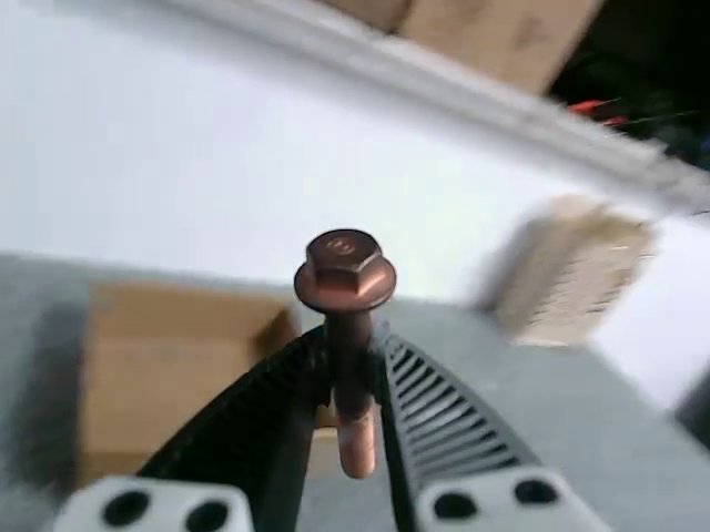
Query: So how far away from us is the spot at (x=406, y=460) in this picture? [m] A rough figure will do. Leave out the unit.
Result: 0.09
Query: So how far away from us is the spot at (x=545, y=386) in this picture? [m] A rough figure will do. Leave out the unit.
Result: 0.64
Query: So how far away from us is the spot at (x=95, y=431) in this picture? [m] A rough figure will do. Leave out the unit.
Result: 0.33
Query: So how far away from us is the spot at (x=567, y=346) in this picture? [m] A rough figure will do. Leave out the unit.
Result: 0.76
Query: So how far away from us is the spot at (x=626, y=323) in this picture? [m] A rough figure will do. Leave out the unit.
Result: 0.87
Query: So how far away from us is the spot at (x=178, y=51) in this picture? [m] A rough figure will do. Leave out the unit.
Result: 0.44
